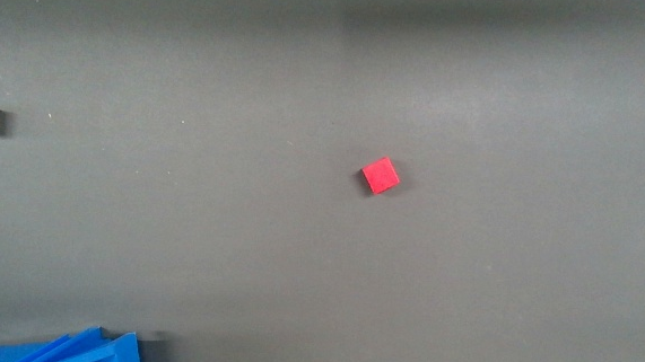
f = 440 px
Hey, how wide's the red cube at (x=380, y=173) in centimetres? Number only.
3.5
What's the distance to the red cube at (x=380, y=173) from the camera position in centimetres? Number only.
54.5
